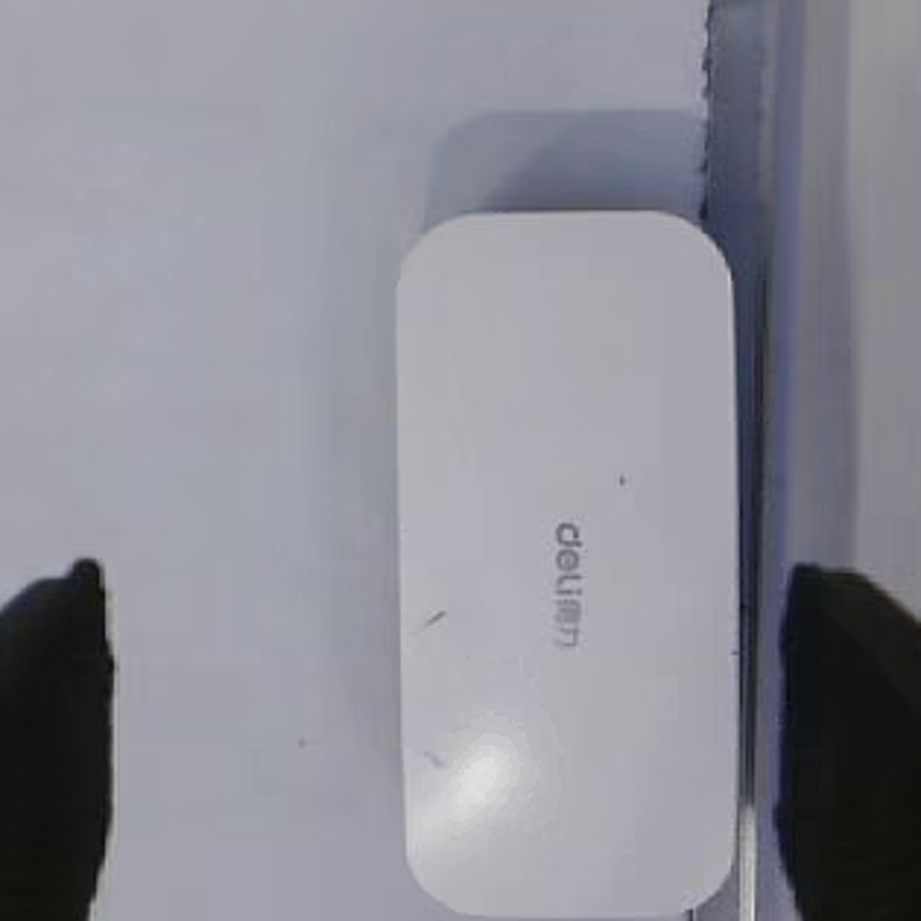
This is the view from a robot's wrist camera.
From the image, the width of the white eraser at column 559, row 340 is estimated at 0.06 m.
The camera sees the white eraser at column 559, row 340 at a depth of 0.26 m.
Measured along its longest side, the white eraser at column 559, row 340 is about 0.13 m.
